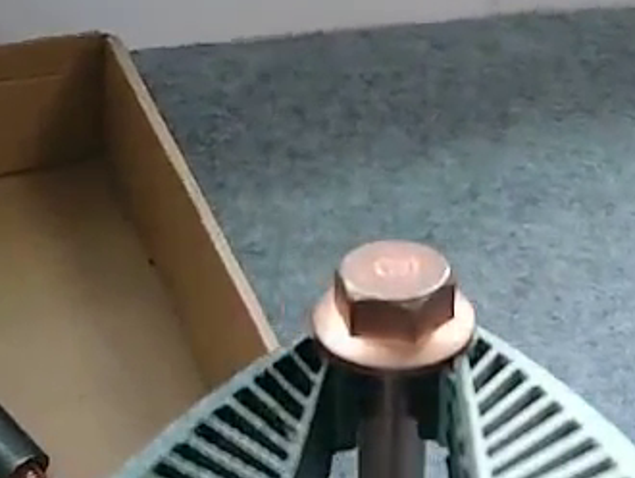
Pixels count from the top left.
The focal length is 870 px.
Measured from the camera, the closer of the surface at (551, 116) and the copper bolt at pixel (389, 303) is the copper bolt at pixel (389, 303).
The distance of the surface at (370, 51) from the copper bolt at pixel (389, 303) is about 35.7 centimetres.
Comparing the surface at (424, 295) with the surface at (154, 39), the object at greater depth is the surface at (154, 39).
